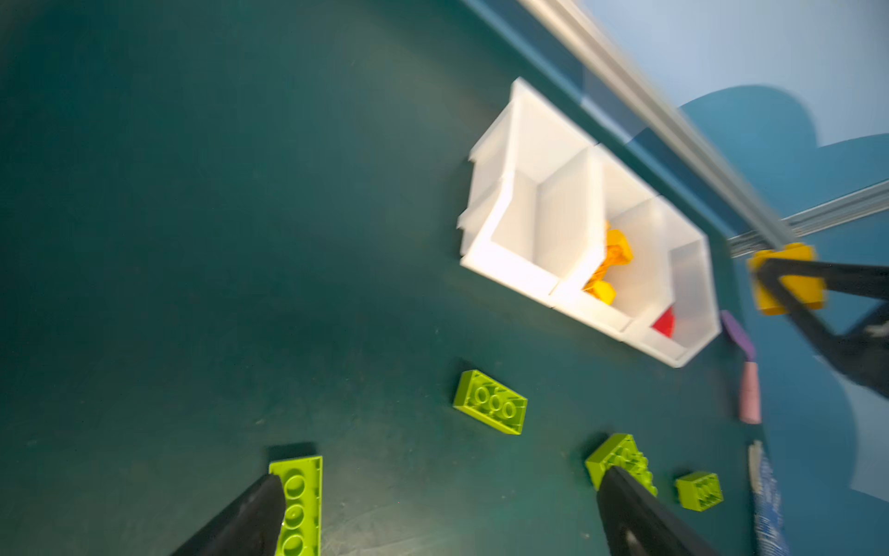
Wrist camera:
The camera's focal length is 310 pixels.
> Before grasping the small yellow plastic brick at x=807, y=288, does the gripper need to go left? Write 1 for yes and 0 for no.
0
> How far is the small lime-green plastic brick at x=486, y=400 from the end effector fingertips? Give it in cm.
18.4 cm away.
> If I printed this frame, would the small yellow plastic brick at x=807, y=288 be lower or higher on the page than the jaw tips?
The small yellow plastic brick at x=807, y=288 is higher in the frame.
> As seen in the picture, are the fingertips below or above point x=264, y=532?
The fingertips appear above point x=264, y=532 in the picture.
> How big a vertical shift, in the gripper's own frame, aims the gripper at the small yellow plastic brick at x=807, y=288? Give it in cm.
Nudge it 0.4 cm up.
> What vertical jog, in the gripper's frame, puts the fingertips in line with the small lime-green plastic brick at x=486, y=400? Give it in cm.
You'd move 10.3 cm down.
